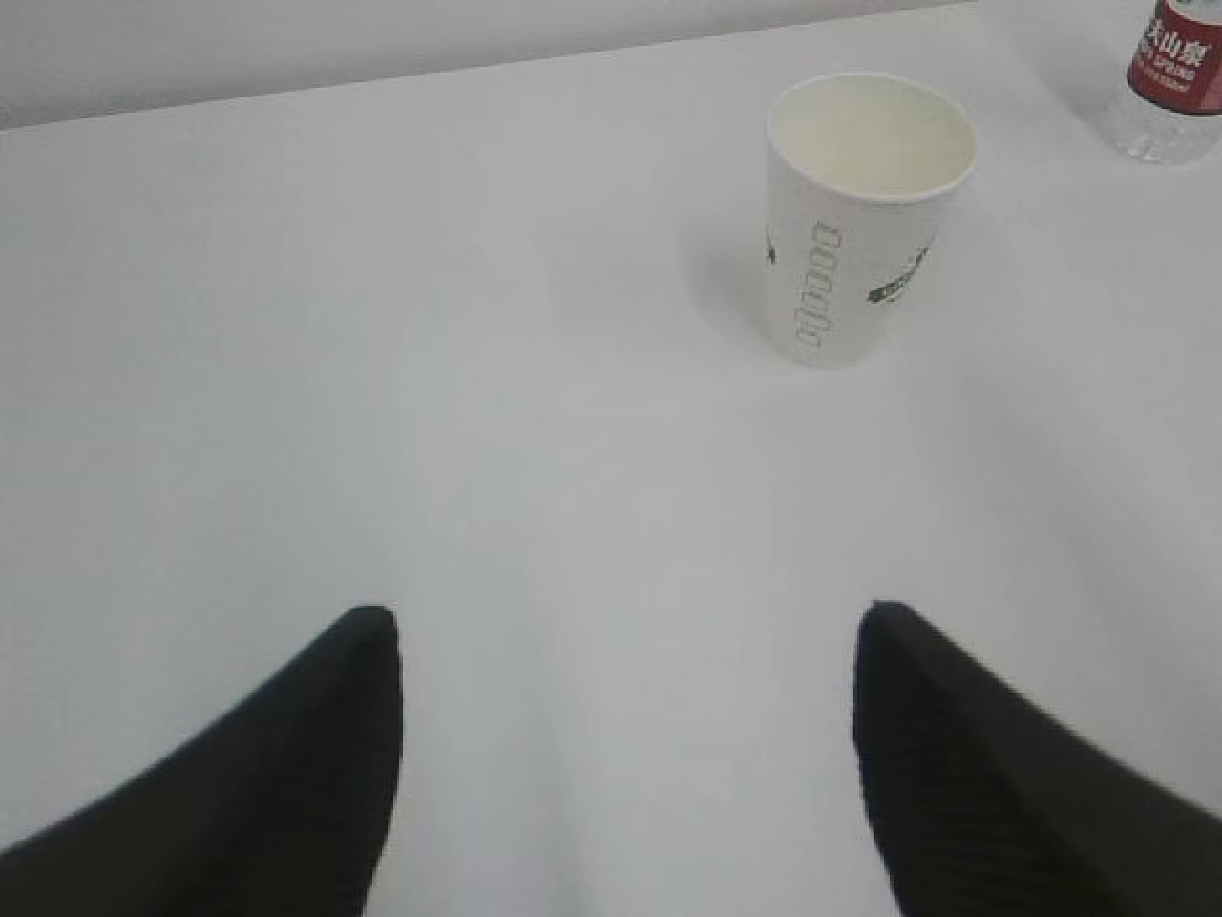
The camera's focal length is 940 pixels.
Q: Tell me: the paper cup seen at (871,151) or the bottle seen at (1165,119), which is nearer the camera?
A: the paper cup
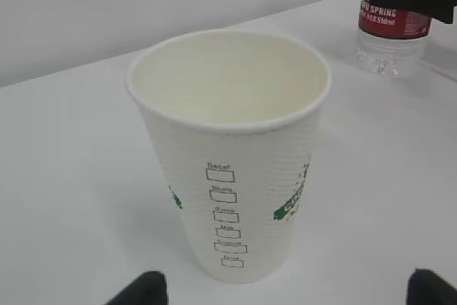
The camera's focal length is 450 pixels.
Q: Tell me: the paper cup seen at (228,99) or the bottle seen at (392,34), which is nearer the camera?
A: the paper cup
